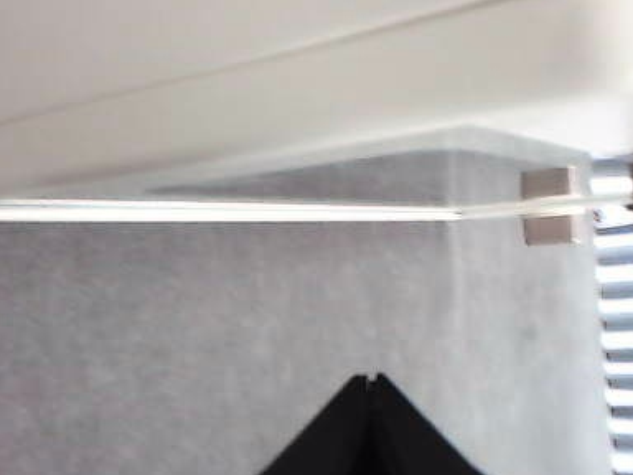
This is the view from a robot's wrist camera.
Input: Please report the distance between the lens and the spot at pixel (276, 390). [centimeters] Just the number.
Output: 33.6
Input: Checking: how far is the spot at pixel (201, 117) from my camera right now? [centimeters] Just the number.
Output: 11.5
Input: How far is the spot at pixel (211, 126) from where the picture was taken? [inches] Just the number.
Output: 4.5
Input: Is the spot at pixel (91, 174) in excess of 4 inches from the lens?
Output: Yes
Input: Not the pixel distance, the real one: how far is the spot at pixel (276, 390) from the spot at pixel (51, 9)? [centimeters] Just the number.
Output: 23.2
